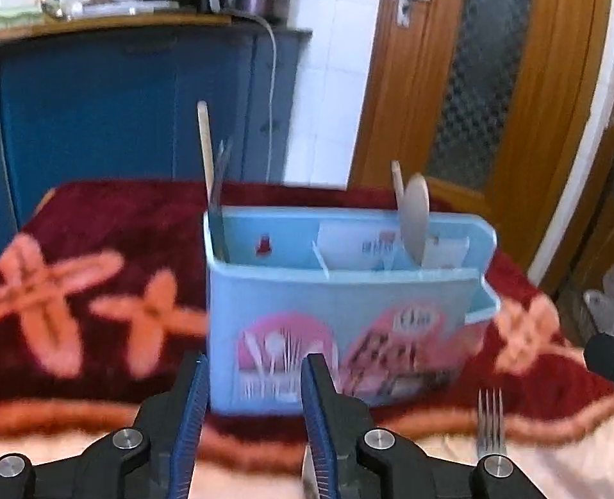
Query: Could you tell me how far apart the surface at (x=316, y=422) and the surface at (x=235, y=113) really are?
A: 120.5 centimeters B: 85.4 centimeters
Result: A
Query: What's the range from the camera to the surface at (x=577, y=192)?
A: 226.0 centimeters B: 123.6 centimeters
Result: B
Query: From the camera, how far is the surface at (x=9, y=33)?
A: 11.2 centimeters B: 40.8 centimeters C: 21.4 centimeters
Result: B
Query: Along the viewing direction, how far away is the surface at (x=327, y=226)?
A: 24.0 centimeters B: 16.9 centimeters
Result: A
